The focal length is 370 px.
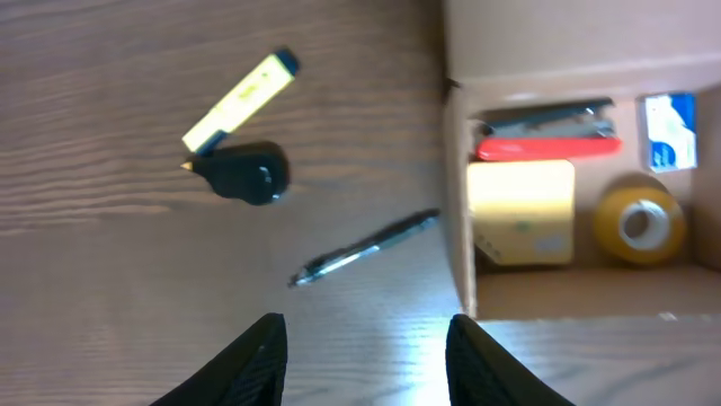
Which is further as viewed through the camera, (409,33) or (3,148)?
(3,148)

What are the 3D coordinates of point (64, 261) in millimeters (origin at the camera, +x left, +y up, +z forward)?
(295, -57, 357)

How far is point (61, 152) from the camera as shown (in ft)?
1.136

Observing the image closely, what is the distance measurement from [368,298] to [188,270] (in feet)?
0.559

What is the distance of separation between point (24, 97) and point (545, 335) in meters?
0.522

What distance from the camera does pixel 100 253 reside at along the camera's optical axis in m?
0.351

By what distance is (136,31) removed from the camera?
326 mm

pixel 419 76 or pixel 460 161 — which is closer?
pixel 460 161

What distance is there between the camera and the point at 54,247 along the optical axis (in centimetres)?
35.7

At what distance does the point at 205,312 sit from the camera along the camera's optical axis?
13.44 inches

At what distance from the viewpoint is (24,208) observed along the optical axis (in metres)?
0.357

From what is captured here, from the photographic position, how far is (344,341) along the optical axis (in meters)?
0.326

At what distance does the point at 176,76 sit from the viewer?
0.324 m

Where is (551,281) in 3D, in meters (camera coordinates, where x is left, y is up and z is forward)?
(-0.138, -0.057, 0.267)

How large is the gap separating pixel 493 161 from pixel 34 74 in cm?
42.6

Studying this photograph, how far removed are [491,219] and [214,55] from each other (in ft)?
0.894

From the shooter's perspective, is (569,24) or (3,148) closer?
(569,24)

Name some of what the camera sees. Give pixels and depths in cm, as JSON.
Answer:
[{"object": "pen", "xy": [363, 248], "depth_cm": 31.4}, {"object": "yellow highlighter", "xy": [240, 100], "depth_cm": 30.4}, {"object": "container", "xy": [541, 45], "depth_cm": 19.7}]
